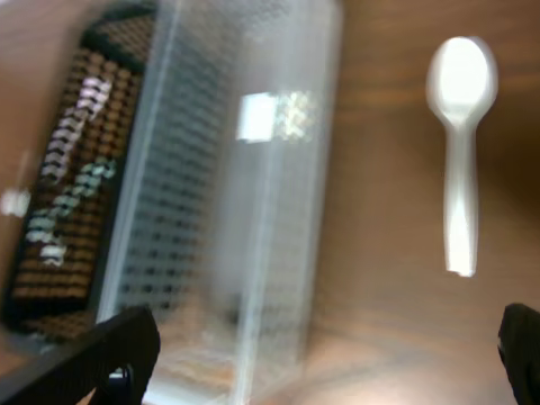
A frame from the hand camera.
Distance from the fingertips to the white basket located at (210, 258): 25 centimetres.
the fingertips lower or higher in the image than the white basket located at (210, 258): Lower.
